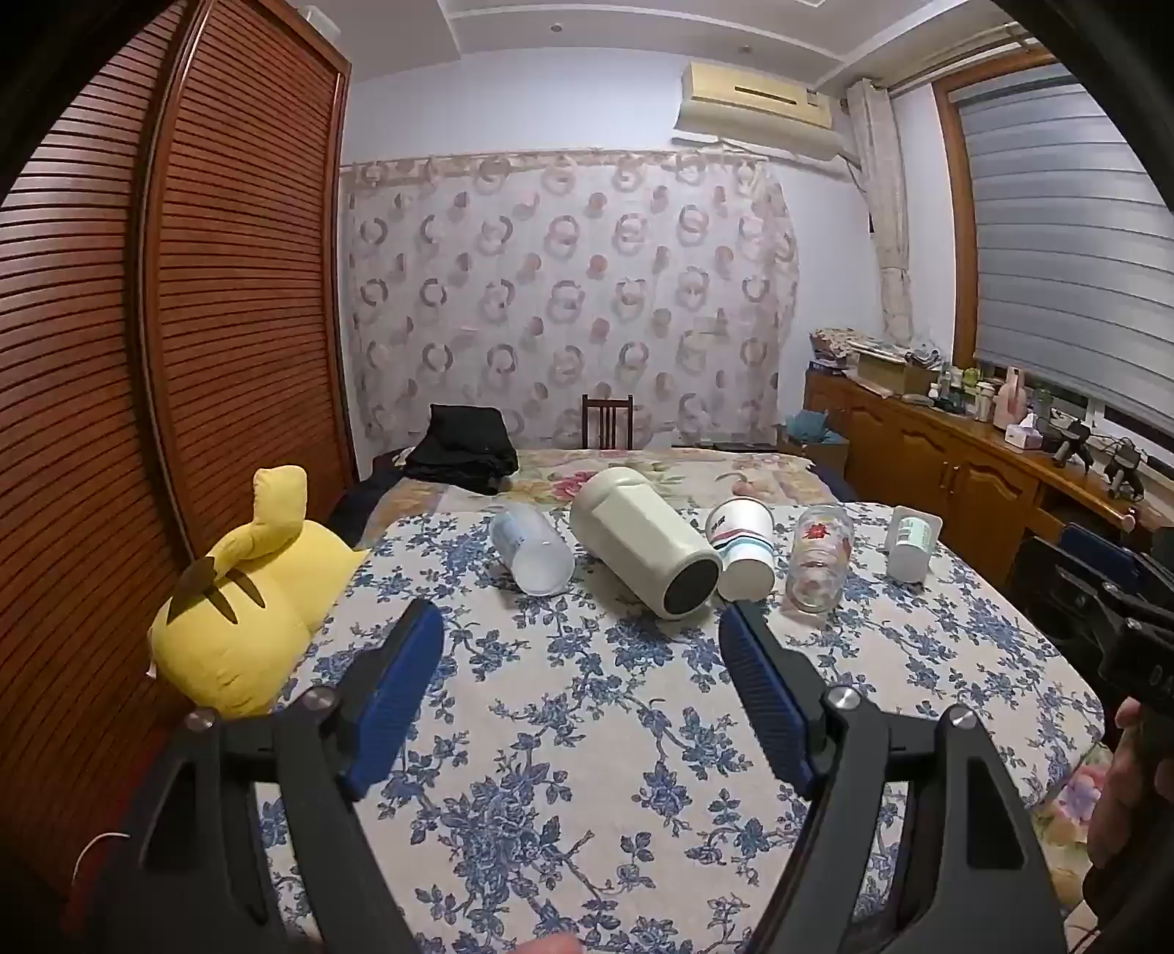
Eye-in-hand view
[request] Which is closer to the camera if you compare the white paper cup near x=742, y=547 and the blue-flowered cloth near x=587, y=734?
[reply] It's the blue-flowered cloth.
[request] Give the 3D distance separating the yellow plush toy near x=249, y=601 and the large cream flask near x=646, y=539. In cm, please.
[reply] Best guess: 54.4 cm.
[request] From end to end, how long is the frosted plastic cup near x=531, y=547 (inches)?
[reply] Maybe 3.5 in.
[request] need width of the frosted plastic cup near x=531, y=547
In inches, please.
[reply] 2.1 in or so.
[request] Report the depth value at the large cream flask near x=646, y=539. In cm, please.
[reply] Roughly 34.7 cm.
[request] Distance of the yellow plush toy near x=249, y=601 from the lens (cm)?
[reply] I'd say 48.4 cm.
